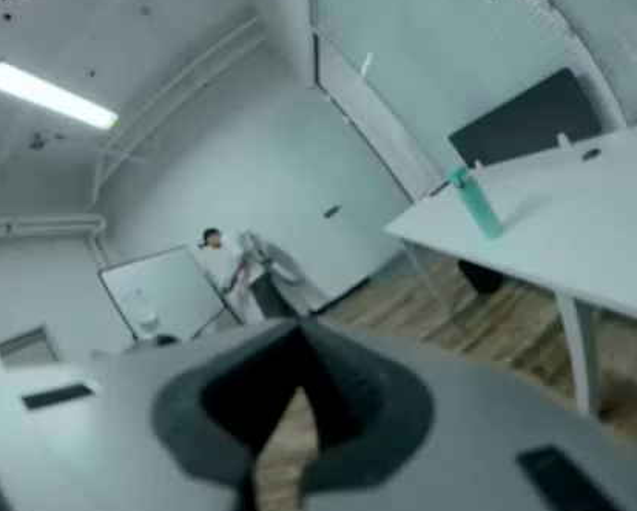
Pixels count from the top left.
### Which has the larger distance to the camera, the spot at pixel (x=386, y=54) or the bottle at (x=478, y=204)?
The spot at pixel (x=386, y=54)

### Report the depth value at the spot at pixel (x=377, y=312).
228.2 centimeters

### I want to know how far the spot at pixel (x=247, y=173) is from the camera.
276.0 centimeters

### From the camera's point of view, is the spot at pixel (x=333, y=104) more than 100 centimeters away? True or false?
True

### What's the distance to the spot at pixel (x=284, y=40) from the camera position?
196.2 centimeters

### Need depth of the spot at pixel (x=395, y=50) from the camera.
97.3 centimeters

